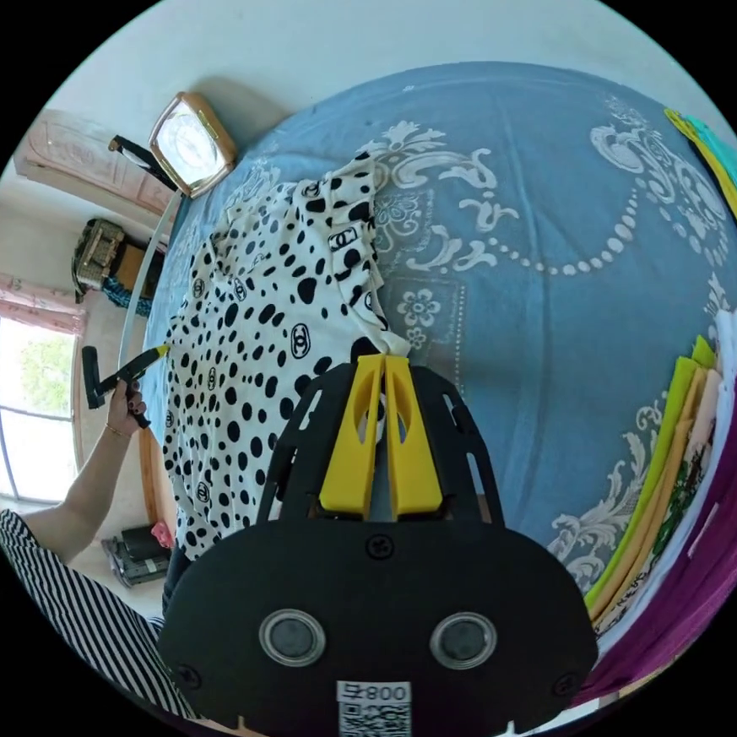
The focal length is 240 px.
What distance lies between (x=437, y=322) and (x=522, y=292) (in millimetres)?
80

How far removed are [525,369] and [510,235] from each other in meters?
0.126

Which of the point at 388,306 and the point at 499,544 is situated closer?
the point at 499,544

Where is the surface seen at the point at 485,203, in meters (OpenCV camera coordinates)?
(0.118, -0.168, 0.187)

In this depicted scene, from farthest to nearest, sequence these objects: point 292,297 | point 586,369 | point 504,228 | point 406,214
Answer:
point 292,297 → point 406,214 → point 504,228 → point 586,369

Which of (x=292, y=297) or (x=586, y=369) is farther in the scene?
(x=292, y=297)

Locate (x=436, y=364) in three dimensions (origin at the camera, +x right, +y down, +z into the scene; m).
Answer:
(0.058, -0.004, 0.199)

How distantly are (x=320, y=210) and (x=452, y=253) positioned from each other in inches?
7.16

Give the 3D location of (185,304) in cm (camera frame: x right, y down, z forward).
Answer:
(-44.2, -15.0, 45.7)

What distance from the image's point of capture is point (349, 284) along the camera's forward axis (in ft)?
0.775

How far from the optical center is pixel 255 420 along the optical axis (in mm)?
304

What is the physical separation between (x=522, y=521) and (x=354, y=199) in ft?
1.236

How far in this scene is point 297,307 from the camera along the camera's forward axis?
288 mm

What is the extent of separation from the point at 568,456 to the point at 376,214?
31.7 centimetres

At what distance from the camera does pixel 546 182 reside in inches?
6.07

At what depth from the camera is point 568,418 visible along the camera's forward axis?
0.140 m

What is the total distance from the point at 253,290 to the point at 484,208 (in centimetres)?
34.0

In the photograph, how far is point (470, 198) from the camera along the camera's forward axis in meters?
0.196

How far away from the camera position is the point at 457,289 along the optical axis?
197 mm

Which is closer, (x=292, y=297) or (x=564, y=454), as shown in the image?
(x=564, y=454)

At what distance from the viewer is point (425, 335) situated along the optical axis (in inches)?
8.13

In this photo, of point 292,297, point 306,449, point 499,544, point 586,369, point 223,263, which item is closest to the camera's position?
point 499,544

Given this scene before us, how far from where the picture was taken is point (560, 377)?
0.147 metres
